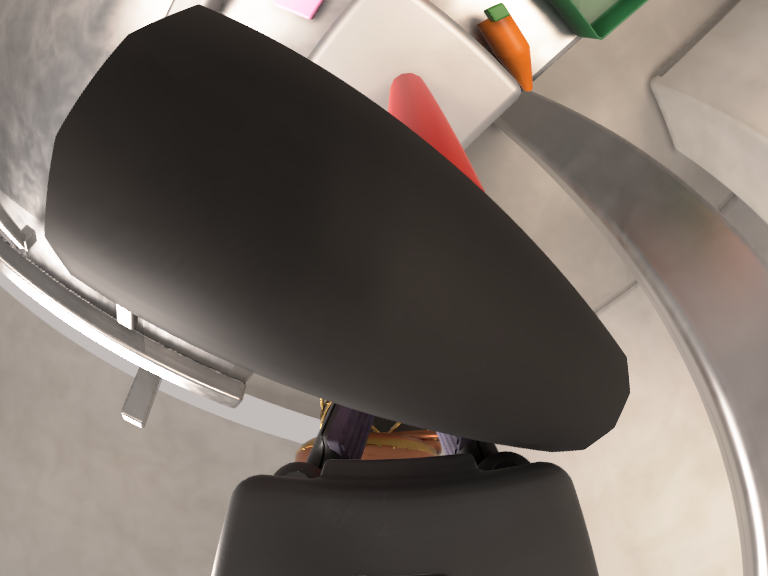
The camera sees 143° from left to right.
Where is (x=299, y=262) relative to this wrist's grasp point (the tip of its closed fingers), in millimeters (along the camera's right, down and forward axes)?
(-11, -12, -115)

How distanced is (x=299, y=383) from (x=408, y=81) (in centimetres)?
17.4

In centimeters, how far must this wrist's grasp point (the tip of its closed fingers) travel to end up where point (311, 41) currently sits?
33.6

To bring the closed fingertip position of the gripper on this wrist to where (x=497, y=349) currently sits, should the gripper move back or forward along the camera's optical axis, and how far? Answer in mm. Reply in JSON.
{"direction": "back", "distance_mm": 106}

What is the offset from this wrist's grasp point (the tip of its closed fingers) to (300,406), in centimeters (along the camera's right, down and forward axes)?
(-77.0, 107.4, 246.9)

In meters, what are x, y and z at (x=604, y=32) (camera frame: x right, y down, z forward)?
(0.252, -0.291, 0.198)

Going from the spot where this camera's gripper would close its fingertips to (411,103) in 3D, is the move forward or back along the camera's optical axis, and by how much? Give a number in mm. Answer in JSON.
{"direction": "back", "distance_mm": 33}

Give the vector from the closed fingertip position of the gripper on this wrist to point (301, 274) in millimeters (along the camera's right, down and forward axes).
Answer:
(-11, -11, -115)

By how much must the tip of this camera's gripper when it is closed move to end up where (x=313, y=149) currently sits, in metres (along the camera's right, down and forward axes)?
(-0.011, -0.019, -0.116)

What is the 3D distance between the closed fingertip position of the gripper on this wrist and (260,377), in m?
2.426

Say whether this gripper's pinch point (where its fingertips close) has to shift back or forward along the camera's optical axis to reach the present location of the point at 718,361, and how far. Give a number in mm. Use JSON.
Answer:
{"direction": "forward", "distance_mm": 21}

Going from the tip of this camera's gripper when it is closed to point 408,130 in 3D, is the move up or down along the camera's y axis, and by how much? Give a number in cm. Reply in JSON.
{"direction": "up", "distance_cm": 2.5}

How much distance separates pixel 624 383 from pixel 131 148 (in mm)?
86

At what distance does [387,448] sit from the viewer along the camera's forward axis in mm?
568

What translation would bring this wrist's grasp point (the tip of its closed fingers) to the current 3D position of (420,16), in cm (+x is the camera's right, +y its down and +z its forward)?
(2.2, -21.3, 3.0)

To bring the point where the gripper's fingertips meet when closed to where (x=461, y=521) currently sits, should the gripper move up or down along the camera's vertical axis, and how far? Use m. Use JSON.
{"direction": "down", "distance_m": 0.029}

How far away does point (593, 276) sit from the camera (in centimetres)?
145.4

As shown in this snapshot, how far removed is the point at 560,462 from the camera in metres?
1.391

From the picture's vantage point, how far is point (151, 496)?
6.385ft
